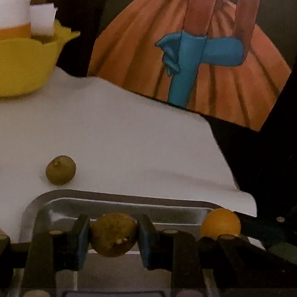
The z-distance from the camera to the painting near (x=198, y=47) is 670 millimetres.
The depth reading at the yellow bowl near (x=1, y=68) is 273 millimetres.
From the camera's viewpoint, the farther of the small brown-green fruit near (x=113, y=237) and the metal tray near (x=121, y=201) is the metal tray.
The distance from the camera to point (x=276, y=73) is 728 millimetres.
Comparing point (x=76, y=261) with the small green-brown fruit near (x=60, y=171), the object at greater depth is the small green-brown fruit near (x=60, y=171).
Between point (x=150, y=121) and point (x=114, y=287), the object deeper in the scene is point (x=150, y=121).
